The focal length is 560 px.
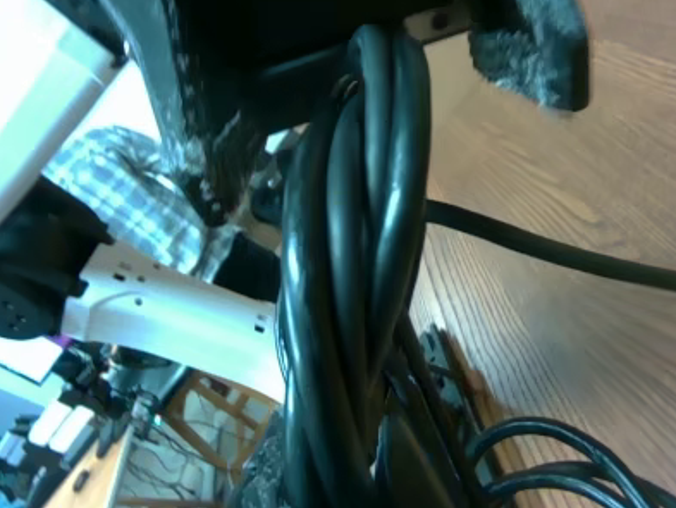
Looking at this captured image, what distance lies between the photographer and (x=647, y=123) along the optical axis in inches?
21.05

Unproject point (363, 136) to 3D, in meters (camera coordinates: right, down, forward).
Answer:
(0.004, -0.017, 0.082)

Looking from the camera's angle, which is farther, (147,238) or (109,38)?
(147,238)

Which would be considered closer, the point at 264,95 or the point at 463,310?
the point at 264,95

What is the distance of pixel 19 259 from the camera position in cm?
35.7

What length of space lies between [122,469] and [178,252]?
58.4cm

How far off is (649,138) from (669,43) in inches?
5.10

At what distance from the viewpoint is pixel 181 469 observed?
9.202 ft

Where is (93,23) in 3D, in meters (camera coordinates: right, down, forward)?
(-0.103, -0.098, 0.237)

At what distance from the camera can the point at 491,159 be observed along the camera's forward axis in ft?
2.453

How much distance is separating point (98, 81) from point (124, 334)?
197 millimetres

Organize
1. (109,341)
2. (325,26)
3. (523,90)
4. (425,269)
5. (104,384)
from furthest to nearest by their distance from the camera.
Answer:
1. (104,384)
2. (425,269)
3. (109,341)
4. (325,26)
5. (523,90)

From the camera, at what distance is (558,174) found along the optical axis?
2.001ft

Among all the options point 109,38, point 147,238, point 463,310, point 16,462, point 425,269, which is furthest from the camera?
point 16,462

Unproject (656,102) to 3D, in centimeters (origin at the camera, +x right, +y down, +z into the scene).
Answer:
(31.8, -15.1, 53.8)

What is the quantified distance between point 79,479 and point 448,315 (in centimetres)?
149.4

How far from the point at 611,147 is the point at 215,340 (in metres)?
0.436

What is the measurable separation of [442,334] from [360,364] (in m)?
0.578

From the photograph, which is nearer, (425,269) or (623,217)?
(623,217)

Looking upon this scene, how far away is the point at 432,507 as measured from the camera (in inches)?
2.51

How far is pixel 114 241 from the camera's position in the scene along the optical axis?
409mm

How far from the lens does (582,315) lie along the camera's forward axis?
0.480 metres

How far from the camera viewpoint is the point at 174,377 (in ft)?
5.955
